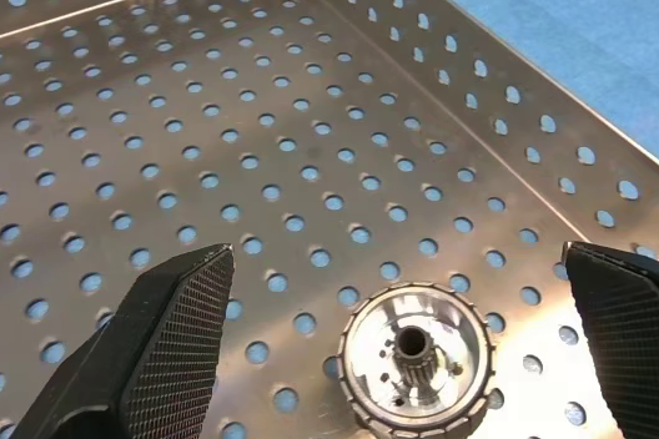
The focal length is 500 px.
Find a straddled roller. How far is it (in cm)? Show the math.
Position in the image: (414, 382)
Endpoints: (337, 357), (488, 379)
Size in the image = sqrt((488 - 337)^2 + (379 - 357)^2) = 153 px
Actual size ≈ 4.3 cm
Depth = focal length * actual size / size in the image = 500 * 4.3 / 153 = 14.1 cm
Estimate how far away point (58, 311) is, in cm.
17.4
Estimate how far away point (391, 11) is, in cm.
22.9
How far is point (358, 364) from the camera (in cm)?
14.1
